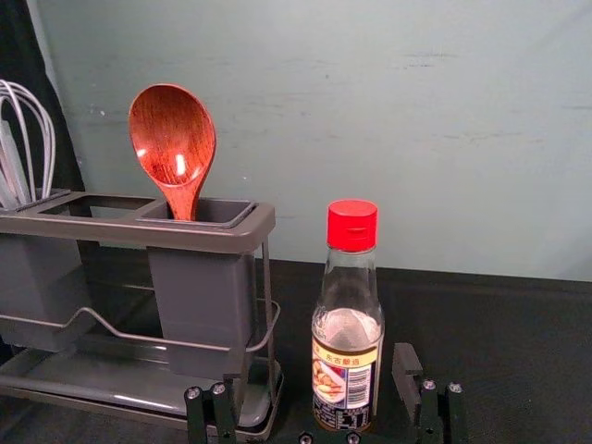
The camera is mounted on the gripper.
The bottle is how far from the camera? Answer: 8.8 inches
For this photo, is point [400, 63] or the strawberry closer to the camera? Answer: I don't see the strawberry anywhere in the frame.
